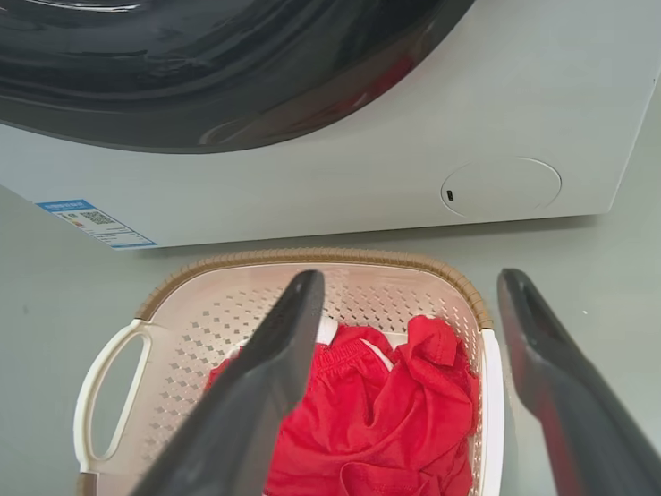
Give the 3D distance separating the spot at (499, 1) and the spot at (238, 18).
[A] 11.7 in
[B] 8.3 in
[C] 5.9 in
C
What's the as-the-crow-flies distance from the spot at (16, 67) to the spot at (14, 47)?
0.5 in
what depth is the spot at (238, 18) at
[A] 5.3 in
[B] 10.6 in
B
